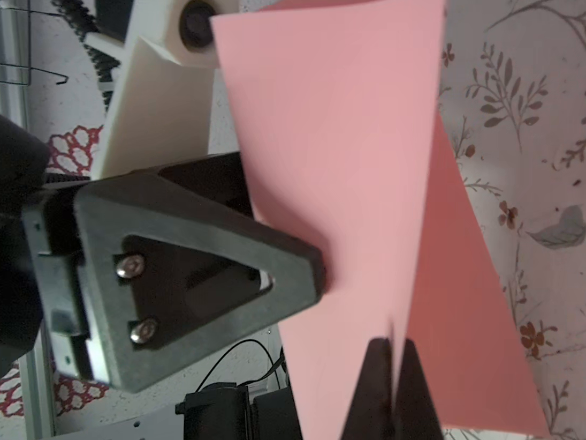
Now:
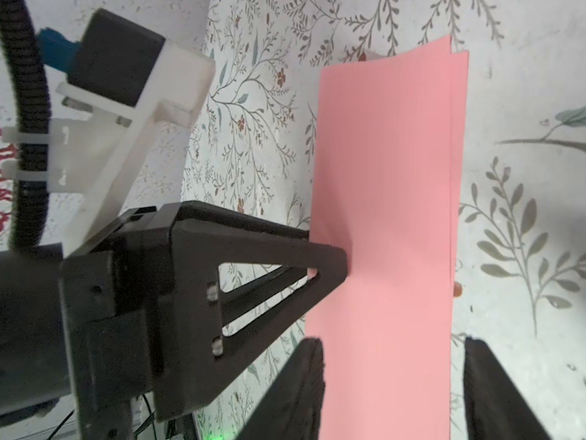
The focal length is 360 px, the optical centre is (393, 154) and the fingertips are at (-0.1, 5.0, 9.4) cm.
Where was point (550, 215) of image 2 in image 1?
[520, 63]
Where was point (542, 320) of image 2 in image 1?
[524, 139]
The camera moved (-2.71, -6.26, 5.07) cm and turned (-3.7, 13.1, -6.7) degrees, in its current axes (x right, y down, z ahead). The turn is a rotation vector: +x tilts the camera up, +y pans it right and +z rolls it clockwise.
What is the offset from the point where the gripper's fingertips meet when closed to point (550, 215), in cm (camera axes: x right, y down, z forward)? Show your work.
Match in image 1: (520, 63)
Lens distortion: small
With the camera's turn undone = (520, 63) rotated by (3.7, -13.1, 6.7) degrees = (445, 54)
Disparity in y = 54 − 215 = -161 px
Pixels from centre = 54 − 154 = -100 px
Depth = (focal length × move down − pixels from centre × move ahead) ÷ disparity = (360 × (-6.26) − (-100) × 5.07) ÷ (-161) = (-2253.6 − (-507)) ÷ (-161) = -1746.6 ÷ (-161) = 10.8 cm
Right of the camera = (x − centre x) × depth ÷ focal length = (550 − 393) × 10.8 ÷ 360 = 4.7 cm
Down from the camera = (y − centre y) × depth ÷ focal length = (215 − 154) × 10.8 ÷ 360 = 1.8 cm
From the fingertips = (right, down, depth) − fingertips = (4.7, 1.8, 10.8) − (-0.1, 5.0, 9.4) = (4.8, -3.2, 1.4) cm
Between the fingers? no
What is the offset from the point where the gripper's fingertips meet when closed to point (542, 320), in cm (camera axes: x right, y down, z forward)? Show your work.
Match in image 1: (524, 139)
Lens distortion: small
With the camera's turn undone = (524, 139) rotated by (3.7, -13.1, 6.7) degrees = (439, 127)
Disparity in y = 127 − 320 = -193 px
Pixels from centre = 127 − 154 = -27 px
Depth = (focal length × move down − pixels from centre × move ahead) ÷ disparity = (360 × (-6.26) − (-27) × 5.07) ÷ (-193) = (-2253.6 − (-136.89)) ÷ (-193) = -2116.71 ÷ (-193) = 11.0 cm
Right of the camera ≈ 4.5 cm
Down from the camera ≈ 4.7 cm
From the fingertips = (right, down, depth) − fingertips = (4.5, 4.7, 11.0) − (-0.1, 5.0, 9.4) = (4.6, -0.3, 1.6) cm
Between the fingers? maybe
